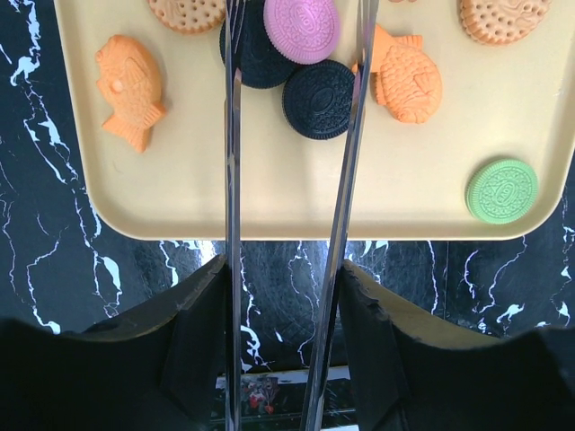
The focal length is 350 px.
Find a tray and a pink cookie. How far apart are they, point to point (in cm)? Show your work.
Tray: at (269, 201), depth ~ 23.7 cm
Pink cookie: at (302, 29), depth ~ 18.9 cm
Difference across the image ~ 9.4 cm
Depth difference = 23.7 - 18.9 = 4.8 cm
Distance = sqrt(difference across the image**2 + depth difference**2) = sqrt(9.4**2 + 4.8**2) = 10.6 cm
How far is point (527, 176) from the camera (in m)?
0.228
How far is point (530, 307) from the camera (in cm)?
27.4
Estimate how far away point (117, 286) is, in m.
0.257
